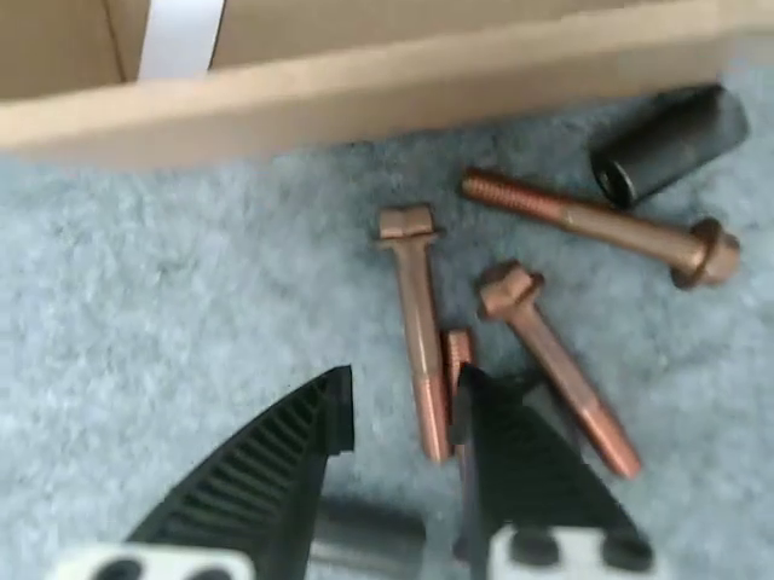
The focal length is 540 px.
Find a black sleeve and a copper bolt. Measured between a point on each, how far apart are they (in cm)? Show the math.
Black sleeve: at (671, 138), depth ≈ 13.8 cm
Copper bolt: at (417, 328), depth ≈ 15.2 cm
Offset in the image plane ≈ 8.0 cm
Depth offset = 15.2 − 13.8 = 1.4 cm
Total distance = √(offset in the image plane² + depth offset²) = √(8.0² + 1.4²) = 8.1 cm
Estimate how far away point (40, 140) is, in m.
0.088
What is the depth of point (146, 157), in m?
0.128
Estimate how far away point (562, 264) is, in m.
0.158
